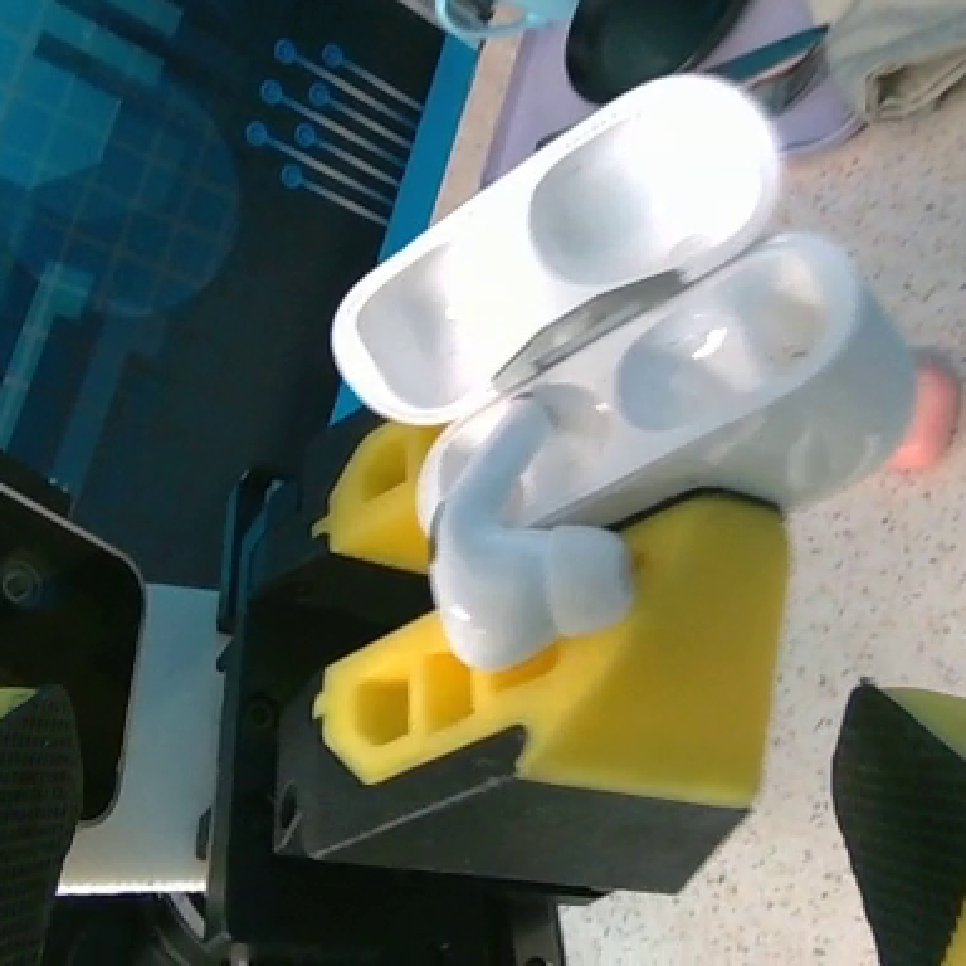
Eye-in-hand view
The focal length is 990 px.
Left/right offset of the case at (738, 376) with respect to the end effector? (in inches)
Relative to the jaws, the side-to-side position of the case at (738, 376) is 1.2 inches to the right.
How far away along the pointing direction is the case at (738, 376) from the gripper fingertips? (in inches)
Only counting the approach direction, the case at (738, 376) is forward of the fingertip plane by 1.1 inches.
Looking at the wrist camera feed, what's the up/down separation between the case at (738, 376) and the gripper's pointing line? (in inches)
The TCP, moving up or down in the tool frame to center on the case at (738, 376), needs to go 1.0 inches up.
